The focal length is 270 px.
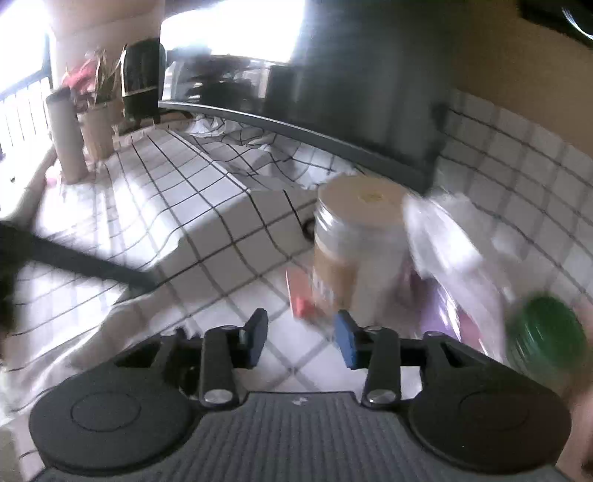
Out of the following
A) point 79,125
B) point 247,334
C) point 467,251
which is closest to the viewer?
point 247,334

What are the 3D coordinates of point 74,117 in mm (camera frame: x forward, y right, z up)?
(416, -489, 302)

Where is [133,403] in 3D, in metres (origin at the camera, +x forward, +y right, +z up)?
(0.047, -0.036, -0.034)

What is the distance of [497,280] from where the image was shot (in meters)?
0.124

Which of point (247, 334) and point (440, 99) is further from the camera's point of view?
point (440, 99)

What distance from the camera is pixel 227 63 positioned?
378mm

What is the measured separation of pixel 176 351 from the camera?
0.248 feet

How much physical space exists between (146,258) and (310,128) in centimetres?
23.8

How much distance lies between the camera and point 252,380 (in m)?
0.173

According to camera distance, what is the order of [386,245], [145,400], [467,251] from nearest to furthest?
[145,400] → [467,251] → [386,245]

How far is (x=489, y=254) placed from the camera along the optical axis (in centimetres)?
12.5

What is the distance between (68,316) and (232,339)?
245mm

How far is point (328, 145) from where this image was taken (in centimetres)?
29.0

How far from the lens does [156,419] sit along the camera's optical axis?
4.4 cm

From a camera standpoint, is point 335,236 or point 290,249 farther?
point 290,249

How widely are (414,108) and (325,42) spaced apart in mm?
131

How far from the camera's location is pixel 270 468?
36mm

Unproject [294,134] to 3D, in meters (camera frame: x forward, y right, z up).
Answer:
(0.326, 0.004, 0.147)

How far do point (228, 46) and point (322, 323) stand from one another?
1.473 ft

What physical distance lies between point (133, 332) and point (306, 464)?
216mm

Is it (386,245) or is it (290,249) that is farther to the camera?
(290,249)

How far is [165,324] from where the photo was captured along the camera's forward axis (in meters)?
0.208

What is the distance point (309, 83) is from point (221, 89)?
0.221 metres
